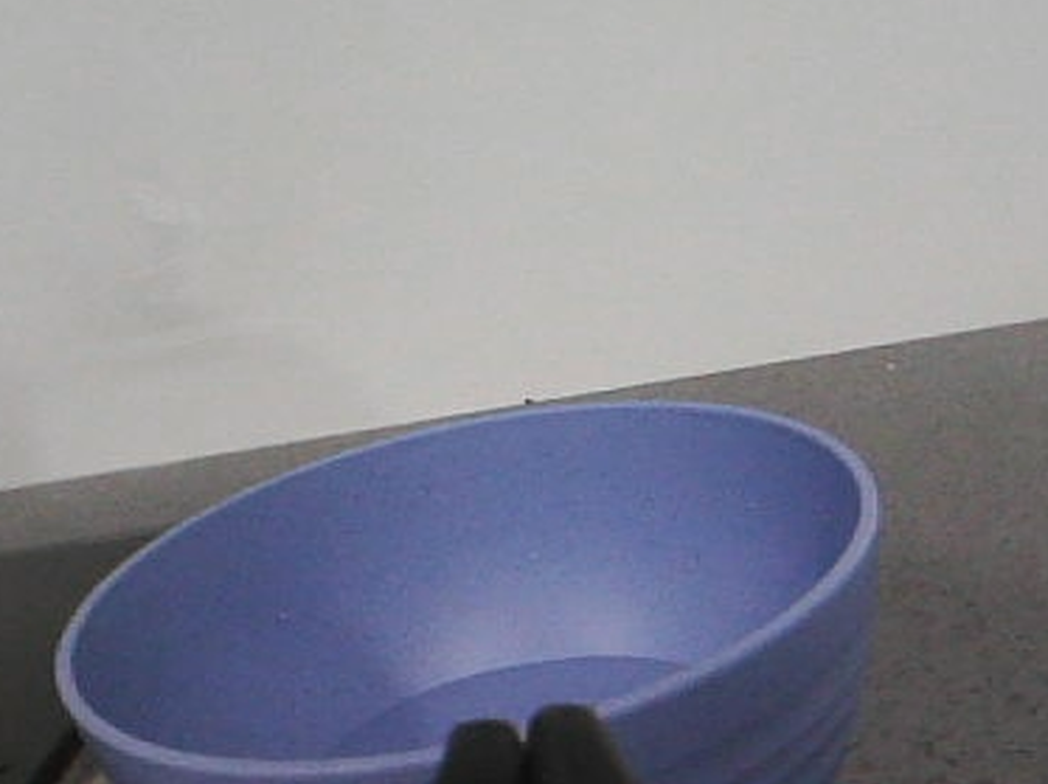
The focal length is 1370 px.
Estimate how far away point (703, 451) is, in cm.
29.6
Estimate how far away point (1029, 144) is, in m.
0.548
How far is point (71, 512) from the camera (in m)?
0.563
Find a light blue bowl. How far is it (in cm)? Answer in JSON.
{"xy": [653, 563], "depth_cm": 31.0}
